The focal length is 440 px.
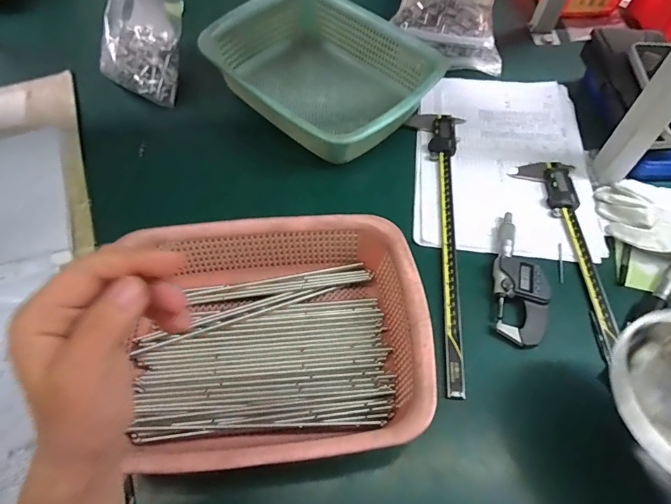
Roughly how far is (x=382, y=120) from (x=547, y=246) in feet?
0.784

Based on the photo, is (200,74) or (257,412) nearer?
(257,412)

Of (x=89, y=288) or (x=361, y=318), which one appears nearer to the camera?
(x=89, y=288)

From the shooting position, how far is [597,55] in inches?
22.98

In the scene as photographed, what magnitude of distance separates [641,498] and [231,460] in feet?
1.089

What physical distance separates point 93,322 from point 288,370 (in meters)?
0.241

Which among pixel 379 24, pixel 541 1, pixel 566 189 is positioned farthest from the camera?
pixel 541 1

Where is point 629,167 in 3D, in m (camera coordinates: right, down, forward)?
(0.347, -0.099, 0.520)

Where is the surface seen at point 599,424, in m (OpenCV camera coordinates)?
(0.237, 0.154, 0.394)

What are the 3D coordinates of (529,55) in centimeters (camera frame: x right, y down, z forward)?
(31.8, -32.0, 71.8)

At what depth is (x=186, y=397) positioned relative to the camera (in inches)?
15.50

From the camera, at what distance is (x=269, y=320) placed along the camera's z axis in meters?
0.445

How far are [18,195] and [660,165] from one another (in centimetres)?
81.4

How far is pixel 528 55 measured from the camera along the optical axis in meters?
0.719

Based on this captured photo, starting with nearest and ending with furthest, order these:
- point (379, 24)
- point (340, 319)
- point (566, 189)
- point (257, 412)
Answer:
point (257, 412), point (340, 319), point (566, 189), point (379, 24)

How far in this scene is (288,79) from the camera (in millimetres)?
668

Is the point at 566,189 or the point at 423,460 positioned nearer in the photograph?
the point at 423,460

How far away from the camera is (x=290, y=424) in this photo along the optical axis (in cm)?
38.6

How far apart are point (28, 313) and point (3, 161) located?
477mm

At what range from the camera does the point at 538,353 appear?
435 mm

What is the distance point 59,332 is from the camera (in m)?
0.194

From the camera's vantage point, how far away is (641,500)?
1.174 ft

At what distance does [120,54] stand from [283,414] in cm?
50.8
